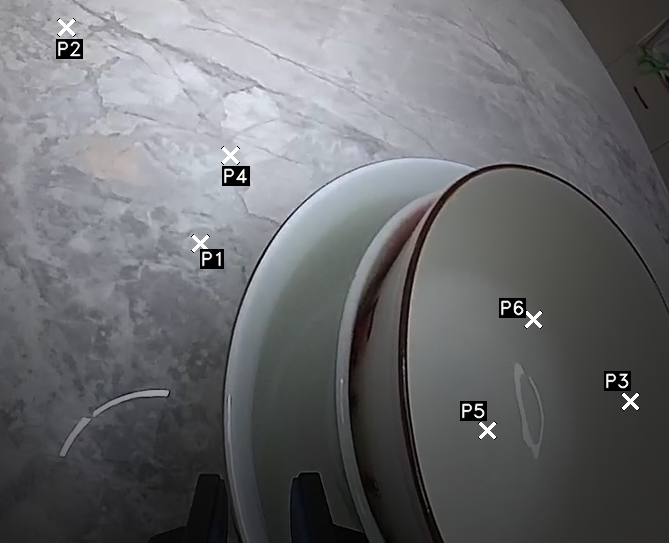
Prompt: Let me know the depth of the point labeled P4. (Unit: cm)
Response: 19.9 cm.

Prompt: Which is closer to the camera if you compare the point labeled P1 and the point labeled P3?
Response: The point labeled P3.

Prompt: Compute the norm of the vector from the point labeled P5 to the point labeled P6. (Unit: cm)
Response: 3.8 cm.

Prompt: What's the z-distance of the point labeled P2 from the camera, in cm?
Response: 19.6 cm.

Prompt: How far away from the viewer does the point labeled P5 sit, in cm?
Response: 14.6 cm.

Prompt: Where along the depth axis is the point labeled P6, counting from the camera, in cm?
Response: 15.5 cm.

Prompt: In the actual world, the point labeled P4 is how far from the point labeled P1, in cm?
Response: 4.3 cm.

